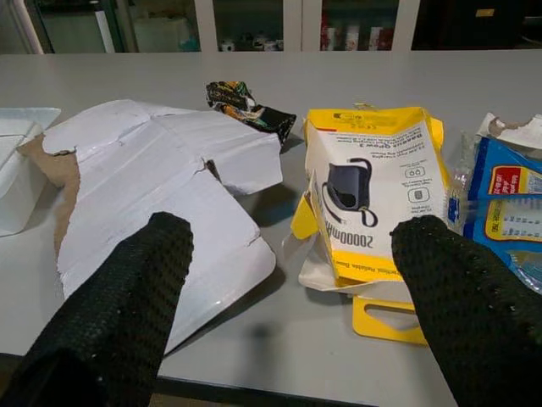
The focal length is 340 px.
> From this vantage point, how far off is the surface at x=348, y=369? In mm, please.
148 mm
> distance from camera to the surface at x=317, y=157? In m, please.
0.231 m
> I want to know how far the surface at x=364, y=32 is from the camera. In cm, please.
107.2 cm
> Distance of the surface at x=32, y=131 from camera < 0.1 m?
no
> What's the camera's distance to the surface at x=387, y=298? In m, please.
0.163 m
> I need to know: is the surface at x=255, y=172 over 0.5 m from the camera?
no
